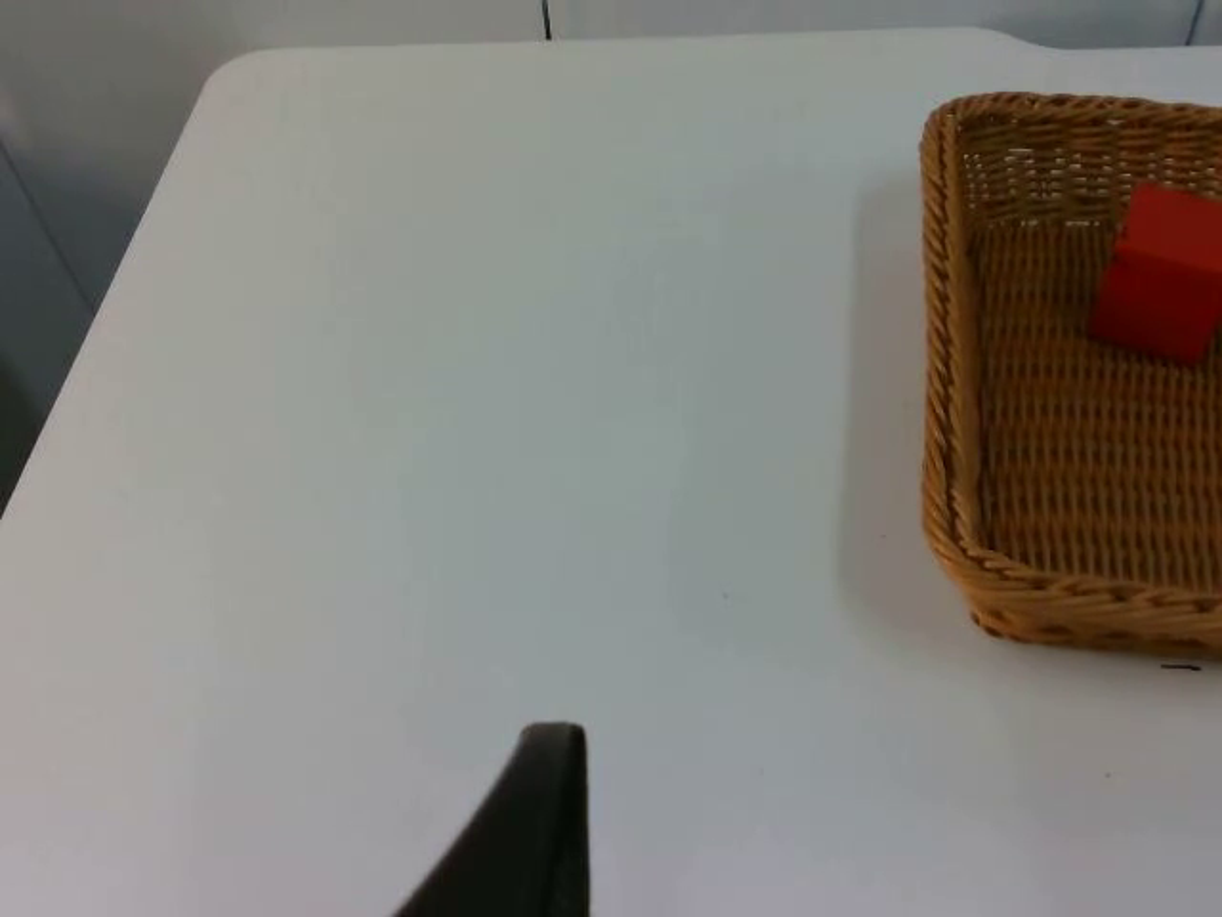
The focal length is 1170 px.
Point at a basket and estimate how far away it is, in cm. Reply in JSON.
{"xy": [944, 383], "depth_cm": 44.6}
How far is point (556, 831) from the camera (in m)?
0.133
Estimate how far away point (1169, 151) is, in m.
0.554
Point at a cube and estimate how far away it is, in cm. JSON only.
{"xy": [1159, 274], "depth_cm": 48.2}
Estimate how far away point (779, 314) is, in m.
0.570
